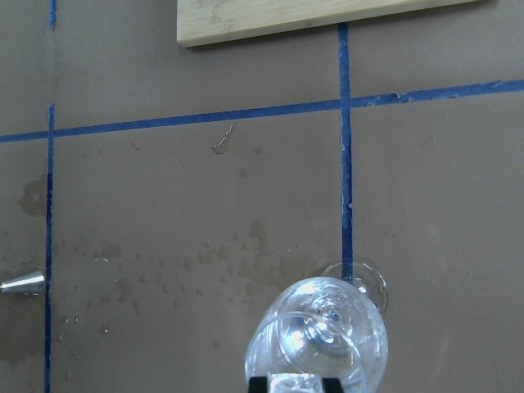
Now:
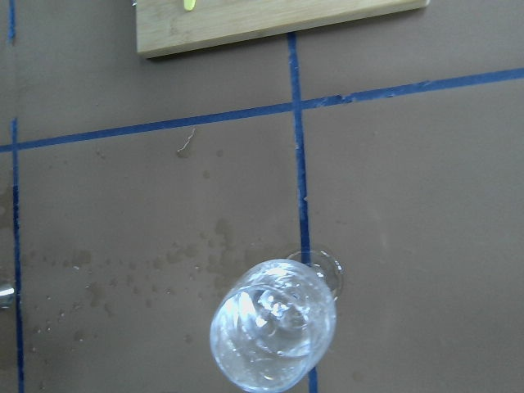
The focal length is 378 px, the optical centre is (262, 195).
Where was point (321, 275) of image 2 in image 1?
[363, 290]
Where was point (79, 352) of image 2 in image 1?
[104, 346]
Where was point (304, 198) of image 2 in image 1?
[349, 205]
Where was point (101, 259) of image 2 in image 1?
[130, 254]
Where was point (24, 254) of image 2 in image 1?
[55, 243]
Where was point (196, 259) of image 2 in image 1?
[228, 262]
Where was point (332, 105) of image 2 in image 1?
[384, 104]
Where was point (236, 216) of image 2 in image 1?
[272, 219]
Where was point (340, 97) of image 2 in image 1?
[394, 95]
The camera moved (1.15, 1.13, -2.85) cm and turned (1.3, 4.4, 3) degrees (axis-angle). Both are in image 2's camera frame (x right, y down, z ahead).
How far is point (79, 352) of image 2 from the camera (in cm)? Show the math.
Match in image 1: (104, 346)
Lens distortion: small
With the camera's turn undone = (104, 346) rotated by (-1.3, -4.4, -3) degrees = (76, 371)
Parallax in y = 371 - 352 = 19 px
Pixels from centre = 371 - 195 = 176 px
Depth = (focal length · move down - pixels from centre · move ahead) / parallax = (378 · 1.13 - 176 · (-2.85)) / 19 = (427.14 - (-501.6)) / 19 = 928.74 / 19 = 48.9 cm
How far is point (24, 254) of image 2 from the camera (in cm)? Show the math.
Match in image 1: (55, 243)
Lens distortion: small
With the camera's turn undone = (55, 243) rotated by (-1.3, -4.4, -3) degrees = (18, 266)
Parallax in y = 266 - 254 = 12 px
Pixels from centre = 266 - 195 = 71 px
Depth = (focal length · move down - pixels from centre · move ahead) / parallax = (378 · 1.13 - 71 · (-2.85)) / 12 = (427.14 - (-202.35)) / 12 = 629.49 / 12 = 52.5 cm
